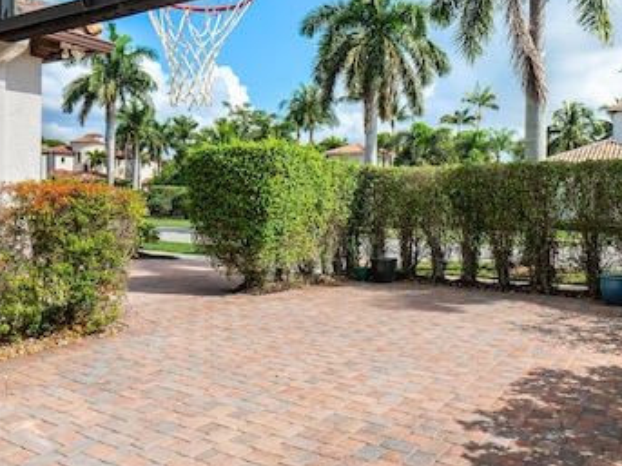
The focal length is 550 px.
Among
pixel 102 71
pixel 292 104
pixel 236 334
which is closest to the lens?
pixel 236 334

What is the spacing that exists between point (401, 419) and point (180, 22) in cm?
446

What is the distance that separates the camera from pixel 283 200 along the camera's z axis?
438 inches

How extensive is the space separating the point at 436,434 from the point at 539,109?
11413 millimetres

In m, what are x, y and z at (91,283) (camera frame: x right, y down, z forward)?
(-2.78, 0.64, 7.27)

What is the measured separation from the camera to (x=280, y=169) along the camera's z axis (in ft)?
35.8

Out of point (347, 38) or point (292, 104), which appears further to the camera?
point (292, 104)

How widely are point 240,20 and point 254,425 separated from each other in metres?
3.89

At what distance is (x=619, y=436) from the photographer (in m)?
4.23

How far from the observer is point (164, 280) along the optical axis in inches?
518

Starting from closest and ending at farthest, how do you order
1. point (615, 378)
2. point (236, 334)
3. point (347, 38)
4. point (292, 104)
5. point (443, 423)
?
point (443, 423) < point (615, 378) < point (236, 334) < point (347, 38) < point (292, 104)

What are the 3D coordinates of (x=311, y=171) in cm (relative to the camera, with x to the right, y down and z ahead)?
(3, -134, 1185)

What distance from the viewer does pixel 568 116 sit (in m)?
53.0

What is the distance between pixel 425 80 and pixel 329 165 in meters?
13.6

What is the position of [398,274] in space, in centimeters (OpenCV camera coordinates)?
(219, 102, 1353)

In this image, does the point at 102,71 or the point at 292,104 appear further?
the point at 292,104

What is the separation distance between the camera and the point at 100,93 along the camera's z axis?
3979cm

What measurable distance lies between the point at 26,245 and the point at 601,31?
13.3 meters

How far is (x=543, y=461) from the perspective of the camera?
151 inches

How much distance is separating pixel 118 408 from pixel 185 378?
93cm

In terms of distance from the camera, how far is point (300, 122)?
172 ft

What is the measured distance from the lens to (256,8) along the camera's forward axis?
219 inches

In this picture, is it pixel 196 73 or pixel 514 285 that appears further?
pixel 514 285
